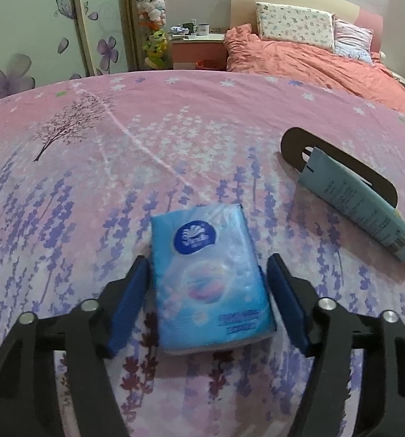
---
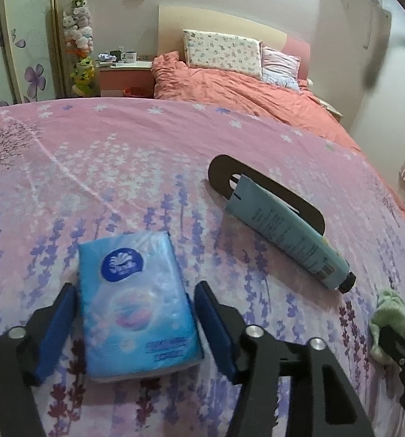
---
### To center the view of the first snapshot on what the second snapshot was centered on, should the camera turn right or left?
right

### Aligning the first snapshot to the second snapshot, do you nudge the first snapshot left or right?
left

